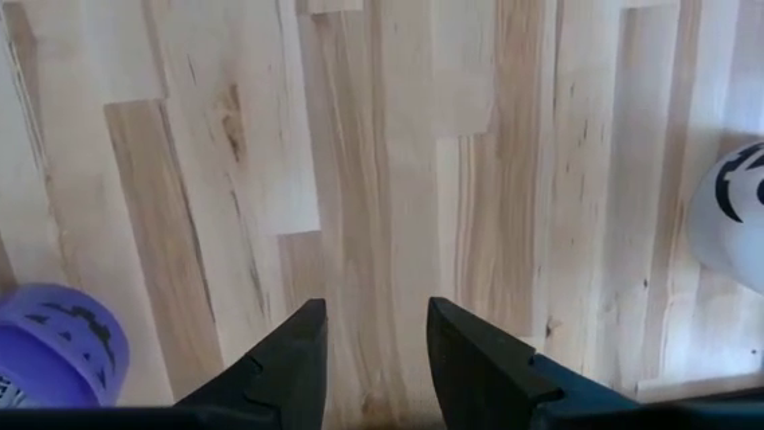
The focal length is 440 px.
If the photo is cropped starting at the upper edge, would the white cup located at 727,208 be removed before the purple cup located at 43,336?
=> Yes
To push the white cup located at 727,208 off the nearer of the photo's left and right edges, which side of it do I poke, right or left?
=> Left
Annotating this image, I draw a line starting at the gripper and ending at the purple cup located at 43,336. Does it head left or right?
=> Left
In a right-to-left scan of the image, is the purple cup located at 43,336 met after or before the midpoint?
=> After
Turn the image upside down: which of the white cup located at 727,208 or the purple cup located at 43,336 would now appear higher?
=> The purple cup
